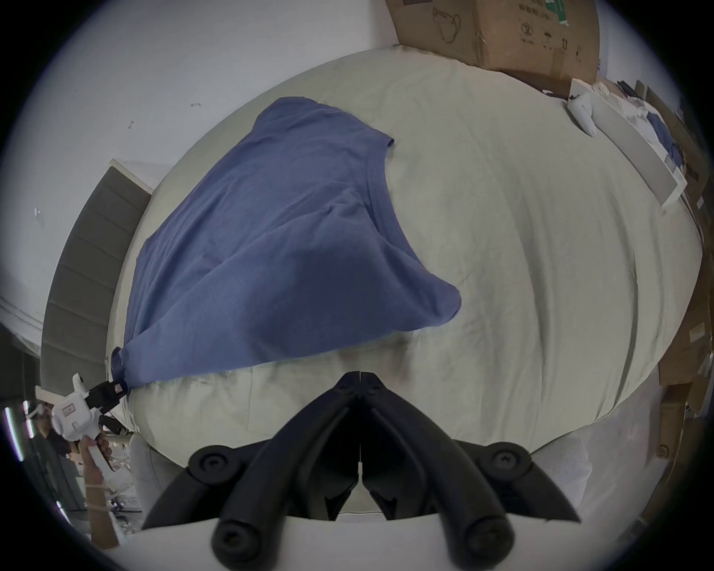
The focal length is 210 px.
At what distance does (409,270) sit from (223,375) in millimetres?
198

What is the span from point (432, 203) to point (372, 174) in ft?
0.225

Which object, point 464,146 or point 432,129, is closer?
point 464,146

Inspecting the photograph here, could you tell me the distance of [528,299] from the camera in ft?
0.384

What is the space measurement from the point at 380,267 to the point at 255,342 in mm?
120

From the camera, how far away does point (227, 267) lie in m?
0.178

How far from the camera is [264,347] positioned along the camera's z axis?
161 millimetres

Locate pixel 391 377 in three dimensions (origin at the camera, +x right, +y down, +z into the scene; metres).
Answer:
(0.023, 0.061, 0.132)

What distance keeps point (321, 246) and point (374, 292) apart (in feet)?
0.181

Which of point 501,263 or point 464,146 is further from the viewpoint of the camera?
point 464,146

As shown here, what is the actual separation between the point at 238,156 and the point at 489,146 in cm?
34.0

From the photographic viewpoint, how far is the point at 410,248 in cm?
15.5

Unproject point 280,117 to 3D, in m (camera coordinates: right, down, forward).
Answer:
(-0.123, -0.272, 0.255)

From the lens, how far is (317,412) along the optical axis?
0.069 m

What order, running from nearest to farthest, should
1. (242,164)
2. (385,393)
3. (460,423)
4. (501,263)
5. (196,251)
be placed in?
(385,393) < (460,423) < (501,263) < (196,251) < (242,164)

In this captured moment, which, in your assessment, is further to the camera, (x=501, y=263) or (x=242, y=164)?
(x=242, y=164)

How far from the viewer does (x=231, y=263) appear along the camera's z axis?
17.7cm

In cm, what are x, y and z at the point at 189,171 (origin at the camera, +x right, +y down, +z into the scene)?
(-52.9, -36.1, 46.3)

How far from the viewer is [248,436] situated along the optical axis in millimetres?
145

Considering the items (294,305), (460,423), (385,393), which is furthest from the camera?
(294,305)

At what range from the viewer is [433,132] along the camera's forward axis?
0.193m

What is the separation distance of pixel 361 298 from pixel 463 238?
0.090 metres

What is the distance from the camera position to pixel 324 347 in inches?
5.99
